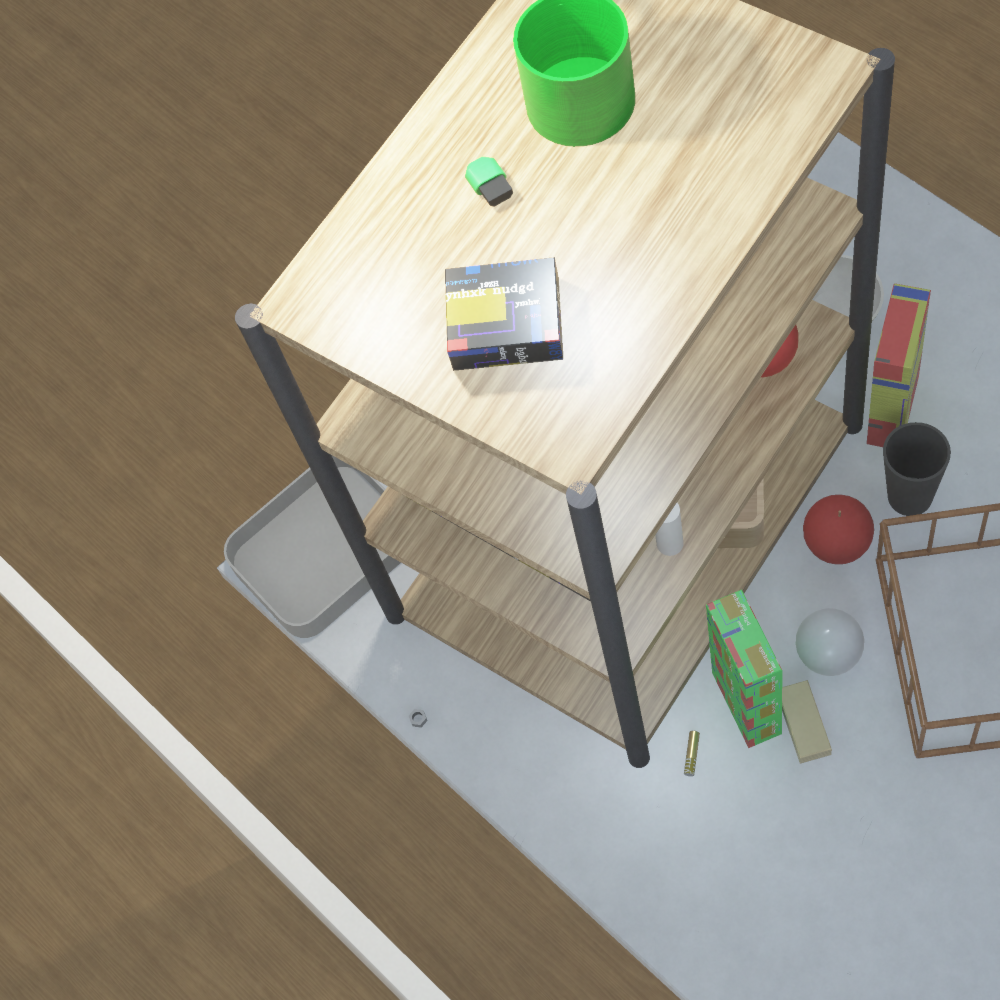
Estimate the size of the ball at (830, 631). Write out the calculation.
Actual size ≈ 6.5 cm
Edges: (830, 608), (830, 675)
Size in pixels = 675 - 608 = 67 px
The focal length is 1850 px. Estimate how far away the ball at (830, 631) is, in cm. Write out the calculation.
Distance from the camera = focal length · actual size / size in pixels = 1850 · 6.5 / 67 = 179.5 cm
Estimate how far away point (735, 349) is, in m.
1.549
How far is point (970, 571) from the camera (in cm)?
186.8
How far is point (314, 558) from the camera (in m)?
1.970
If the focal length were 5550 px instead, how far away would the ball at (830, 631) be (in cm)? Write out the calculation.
Distance from the camera = focal length · actual size / size in pixels = 5550 · 6.5 / 67 = 538.4 cm
